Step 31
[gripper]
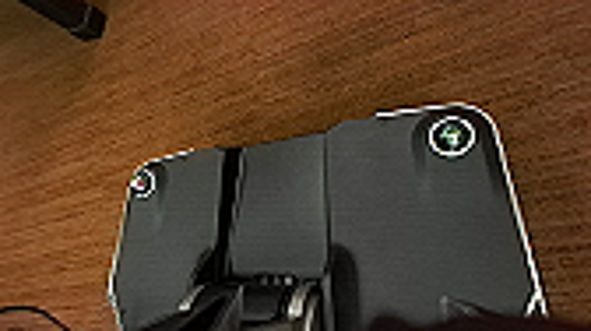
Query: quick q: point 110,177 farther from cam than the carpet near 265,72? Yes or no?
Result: yes
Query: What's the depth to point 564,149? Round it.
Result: 0.57 m
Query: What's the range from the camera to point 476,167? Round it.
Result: 0.41 m
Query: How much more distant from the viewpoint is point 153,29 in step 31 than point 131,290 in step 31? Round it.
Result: 0.49 m
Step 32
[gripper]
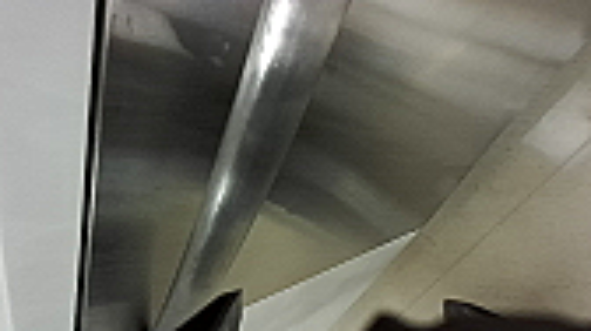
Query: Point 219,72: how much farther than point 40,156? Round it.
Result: 0.03 m
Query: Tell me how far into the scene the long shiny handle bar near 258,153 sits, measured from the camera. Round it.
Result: 0.16 m
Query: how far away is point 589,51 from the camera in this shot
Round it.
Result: 0.61 m
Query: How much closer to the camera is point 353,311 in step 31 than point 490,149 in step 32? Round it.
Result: 0.34 m
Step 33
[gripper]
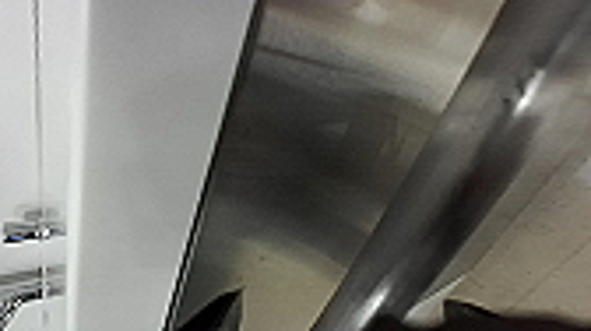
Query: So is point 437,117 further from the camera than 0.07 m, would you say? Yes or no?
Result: yes
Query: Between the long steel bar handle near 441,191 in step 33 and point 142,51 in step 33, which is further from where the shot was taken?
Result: the long steel bar handle near 441,191 in step 33
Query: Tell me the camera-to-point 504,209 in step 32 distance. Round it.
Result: 0.73 m
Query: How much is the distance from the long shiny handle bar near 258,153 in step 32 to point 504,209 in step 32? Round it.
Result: 0.77 m
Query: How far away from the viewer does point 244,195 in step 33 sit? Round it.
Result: 0.15 m
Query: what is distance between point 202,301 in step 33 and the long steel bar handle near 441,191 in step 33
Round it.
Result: 0.14 m
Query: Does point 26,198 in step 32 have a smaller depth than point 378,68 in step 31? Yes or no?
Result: yes
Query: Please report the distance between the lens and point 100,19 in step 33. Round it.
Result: 0.08 m
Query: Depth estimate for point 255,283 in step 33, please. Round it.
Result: 0.20 m
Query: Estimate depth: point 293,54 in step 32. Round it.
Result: 0.14 m
